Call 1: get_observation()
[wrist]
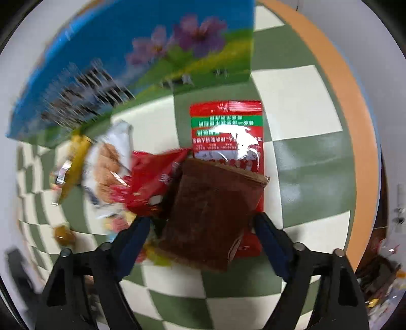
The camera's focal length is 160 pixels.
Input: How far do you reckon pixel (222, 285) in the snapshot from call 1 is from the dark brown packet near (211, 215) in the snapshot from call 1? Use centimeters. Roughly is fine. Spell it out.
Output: Eight centimetres.
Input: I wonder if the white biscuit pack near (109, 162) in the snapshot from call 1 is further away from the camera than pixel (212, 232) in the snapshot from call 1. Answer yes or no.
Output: Yes.
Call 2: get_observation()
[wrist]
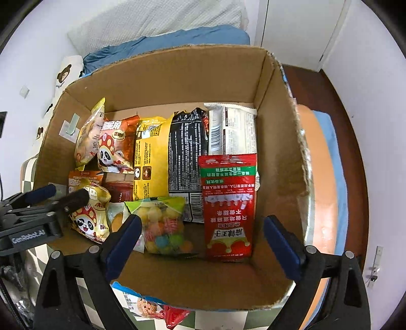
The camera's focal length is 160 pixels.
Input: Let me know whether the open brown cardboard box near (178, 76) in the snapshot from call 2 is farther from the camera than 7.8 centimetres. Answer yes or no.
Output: Yes.
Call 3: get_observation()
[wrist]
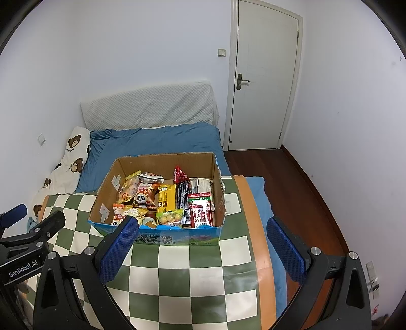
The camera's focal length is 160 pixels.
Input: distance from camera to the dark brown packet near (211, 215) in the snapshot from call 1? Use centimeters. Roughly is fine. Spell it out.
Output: Ten centimetres.
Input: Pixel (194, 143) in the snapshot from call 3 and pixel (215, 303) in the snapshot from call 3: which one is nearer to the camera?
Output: Pixel (215, 303) in the snapshot from call 3.
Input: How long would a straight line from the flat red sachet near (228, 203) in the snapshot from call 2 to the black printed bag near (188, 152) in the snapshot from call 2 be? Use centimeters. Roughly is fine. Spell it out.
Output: Seven centimetres.
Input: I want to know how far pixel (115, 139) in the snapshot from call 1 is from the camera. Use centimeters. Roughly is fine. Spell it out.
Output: Fourteen centimetres.
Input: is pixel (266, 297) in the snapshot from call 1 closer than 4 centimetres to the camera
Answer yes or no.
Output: No.
